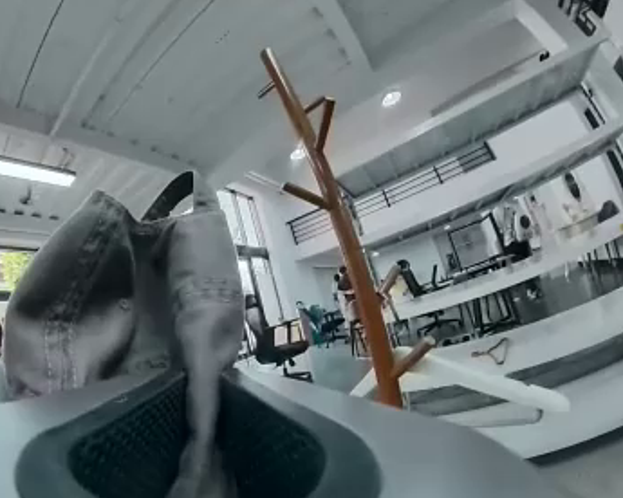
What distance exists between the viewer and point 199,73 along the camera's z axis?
1.633 m

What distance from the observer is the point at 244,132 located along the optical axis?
2.472m

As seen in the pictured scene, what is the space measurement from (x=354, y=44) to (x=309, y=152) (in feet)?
5.911

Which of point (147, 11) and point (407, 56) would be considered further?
point (407, 56)

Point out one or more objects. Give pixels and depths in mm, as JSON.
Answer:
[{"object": "pole", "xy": [349, 248], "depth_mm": 464}]

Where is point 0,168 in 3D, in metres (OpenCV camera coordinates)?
(-2.202, -0.603, 1.082)

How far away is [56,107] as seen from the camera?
1.247 meters

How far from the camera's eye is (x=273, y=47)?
1699mm

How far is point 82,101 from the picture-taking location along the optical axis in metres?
1.329

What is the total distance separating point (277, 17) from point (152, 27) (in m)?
0.809

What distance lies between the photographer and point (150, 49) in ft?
4.166

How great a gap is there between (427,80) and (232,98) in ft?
9.516

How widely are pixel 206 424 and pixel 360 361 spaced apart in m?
4.082

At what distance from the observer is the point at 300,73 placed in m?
2.020

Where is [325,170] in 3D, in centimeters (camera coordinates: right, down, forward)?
(2.9, -13.8, 49.0)

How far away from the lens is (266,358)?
2847 millimetres

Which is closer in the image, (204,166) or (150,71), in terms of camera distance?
(150,71)

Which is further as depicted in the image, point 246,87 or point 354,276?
point 246,87
